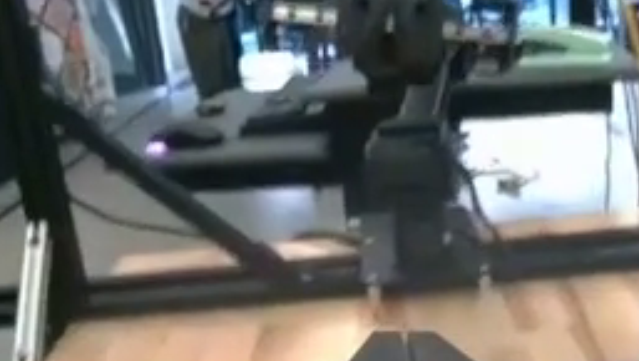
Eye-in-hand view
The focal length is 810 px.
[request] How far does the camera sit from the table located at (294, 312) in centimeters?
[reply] Its depth is about 77.9 cm.
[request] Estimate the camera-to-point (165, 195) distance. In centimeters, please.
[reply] That's 77.8 cm.
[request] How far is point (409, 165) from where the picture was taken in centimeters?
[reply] About 75.5 cm from the camera.
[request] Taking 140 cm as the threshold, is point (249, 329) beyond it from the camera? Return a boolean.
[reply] false
